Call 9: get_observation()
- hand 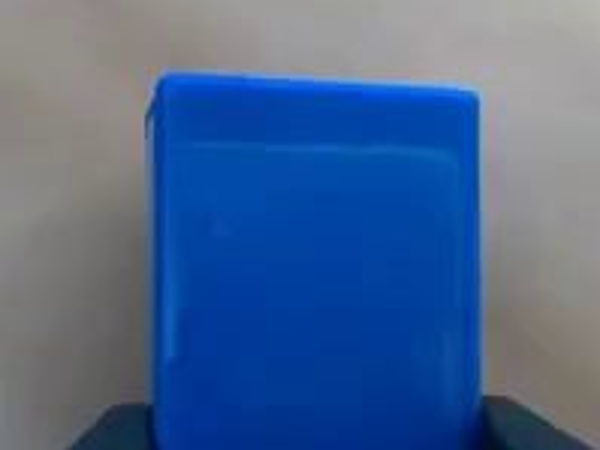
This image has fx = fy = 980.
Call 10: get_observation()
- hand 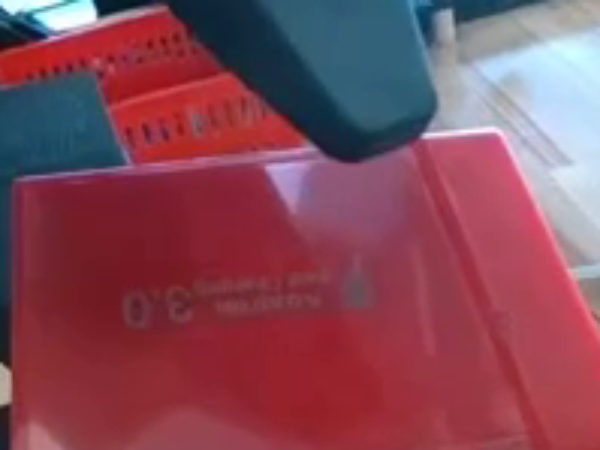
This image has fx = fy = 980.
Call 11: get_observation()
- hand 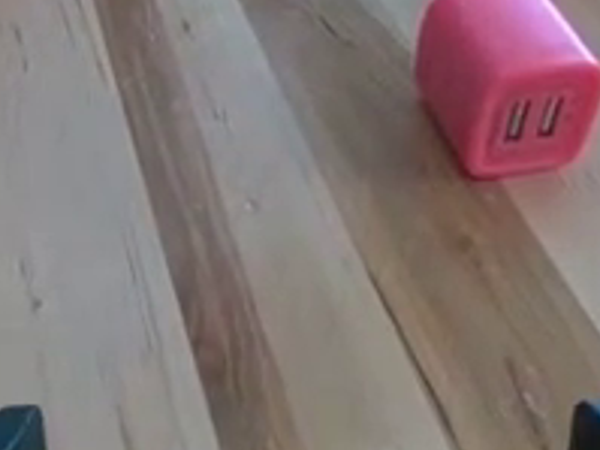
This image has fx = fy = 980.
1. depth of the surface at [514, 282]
227 mm
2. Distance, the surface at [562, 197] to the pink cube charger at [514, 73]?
37 mm
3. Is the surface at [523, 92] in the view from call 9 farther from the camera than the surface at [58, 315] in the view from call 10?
Yep
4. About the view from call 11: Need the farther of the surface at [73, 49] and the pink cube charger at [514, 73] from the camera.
The surface at [73, 49]
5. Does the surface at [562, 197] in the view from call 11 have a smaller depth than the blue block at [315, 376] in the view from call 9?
Nope
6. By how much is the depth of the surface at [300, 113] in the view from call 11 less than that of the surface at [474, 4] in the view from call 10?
280 mm
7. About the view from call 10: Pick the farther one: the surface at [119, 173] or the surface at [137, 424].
The surface at [119, 173]
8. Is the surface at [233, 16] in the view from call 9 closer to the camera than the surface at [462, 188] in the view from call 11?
Yep
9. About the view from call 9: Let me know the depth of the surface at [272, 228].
98 mm
